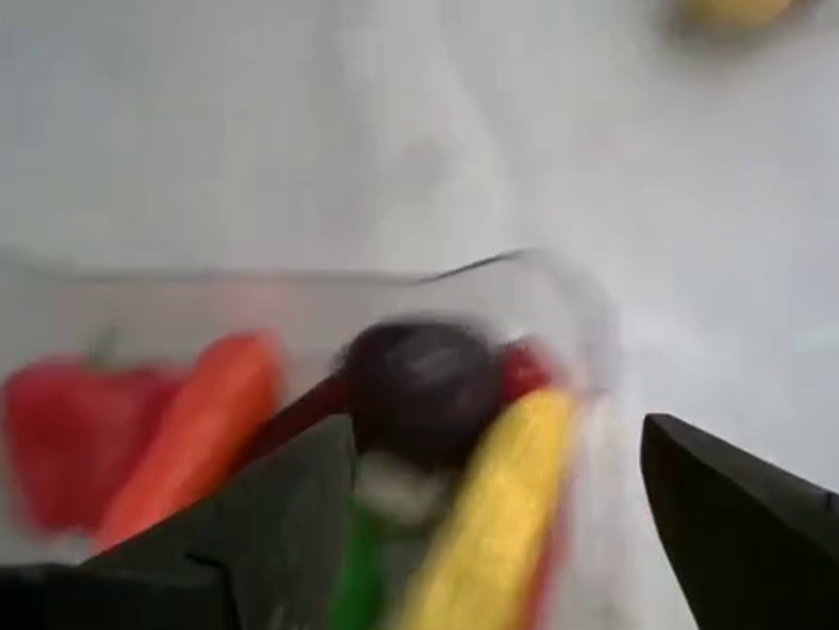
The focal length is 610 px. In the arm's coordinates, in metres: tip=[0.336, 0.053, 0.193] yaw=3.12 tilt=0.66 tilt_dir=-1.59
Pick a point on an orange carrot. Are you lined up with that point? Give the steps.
Orange carrot: pixel (202, 430)
Going straight down, the gripper lands at: (460, 494)
Gap right in the picture ≈ -0.099 m
Gap up in the picture ≈ 0.020 m
Picture right, in the arm's axes = (cos(yaw), sin(yaw)) = (cos(3.12), sin(3.12)) = (-1.000, 0.022)
Picture up, in the arm's axes = (-sin(yaw), cos(yaw)) = (-0.022, -1.000)
Move = gap right · picture right + gap up · picture up = -0.099 · (-1.000, 0.022) + 0.020 · (-0.022, -1.000) = (0.099, -0.022) m
New position = tip + move = (0.336, 0.053) + (0.099, -0.022) = (0.435, 0.031) m
Distance to move = √(0.099² + (-0.022)²) = 0.101 m
Lined up (within 0.02 m)? 0.101 ≥ 0.02, so no
